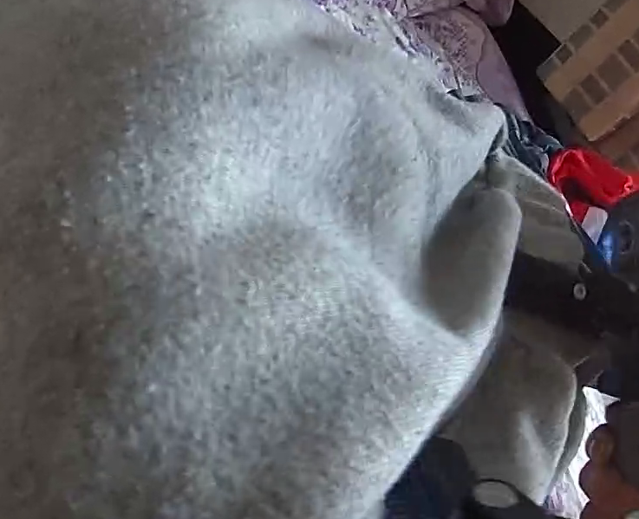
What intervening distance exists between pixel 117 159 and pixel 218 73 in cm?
2.8

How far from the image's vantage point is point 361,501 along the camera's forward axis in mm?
73

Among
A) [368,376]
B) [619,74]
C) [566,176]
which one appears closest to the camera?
[368,376]

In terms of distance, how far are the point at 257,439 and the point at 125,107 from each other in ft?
0.19

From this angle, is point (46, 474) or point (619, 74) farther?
point (619, 74)

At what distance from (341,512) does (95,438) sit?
0.04 m

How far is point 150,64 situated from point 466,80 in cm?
71.3

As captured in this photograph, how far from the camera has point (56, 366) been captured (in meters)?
0.07

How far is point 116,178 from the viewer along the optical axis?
7.7 cm

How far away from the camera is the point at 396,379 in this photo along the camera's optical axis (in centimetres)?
8.4

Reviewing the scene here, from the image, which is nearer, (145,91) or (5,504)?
(5,504)

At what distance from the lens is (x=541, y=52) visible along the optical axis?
0.83 meters

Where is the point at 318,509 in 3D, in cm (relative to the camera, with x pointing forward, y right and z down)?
(6.9, 0.1, 3.5)

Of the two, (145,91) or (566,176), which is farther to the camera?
(566,176)

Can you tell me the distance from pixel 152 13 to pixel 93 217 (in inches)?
1.83

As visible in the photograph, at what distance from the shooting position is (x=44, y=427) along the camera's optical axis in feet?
0.21

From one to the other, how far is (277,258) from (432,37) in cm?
77.9

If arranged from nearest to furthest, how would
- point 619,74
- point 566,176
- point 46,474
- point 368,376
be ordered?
1. point 46,474
2. point 368,376
3. point 566,176
4. point 619,74

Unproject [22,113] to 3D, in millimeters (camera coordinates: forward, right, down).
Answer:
(85, -54, -28)

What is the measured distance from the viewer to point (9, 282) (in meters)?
0.07

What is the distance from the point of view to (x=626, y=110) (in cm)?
70.9

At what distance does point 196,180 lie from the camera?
3.28 inches

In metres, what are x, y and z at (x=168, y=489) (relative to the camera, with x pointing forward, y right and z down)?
(0.063, -0.019, 0.030)
